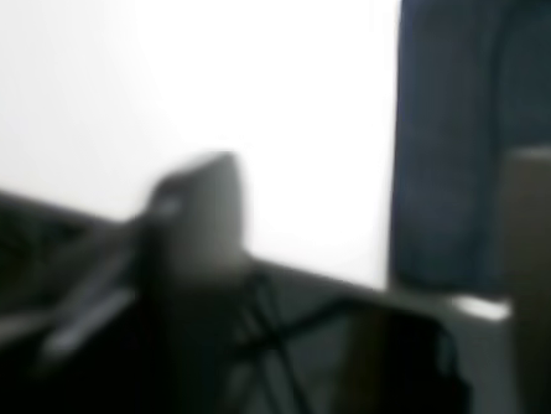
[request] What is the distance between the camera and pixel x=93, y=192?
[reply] 161 mm
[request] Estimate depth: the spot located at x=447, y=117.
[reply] 175 mm
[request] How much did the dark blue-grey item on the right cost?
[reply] I can't tell its price from the photo.
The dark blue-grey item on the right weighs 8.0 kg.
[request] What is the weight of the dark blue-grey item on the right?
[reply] It weighs 8.0 kg.
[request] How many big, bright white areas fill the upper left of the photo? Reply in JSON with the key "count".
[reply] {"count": 1}
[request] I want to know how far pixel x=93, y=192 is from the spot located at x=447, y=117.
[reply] 89 mm
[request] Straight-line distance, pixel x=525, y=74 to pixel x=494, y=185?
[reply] 39 mm
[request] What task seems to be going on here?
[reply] The photo is too blurry to tell what task, if any, is going on.
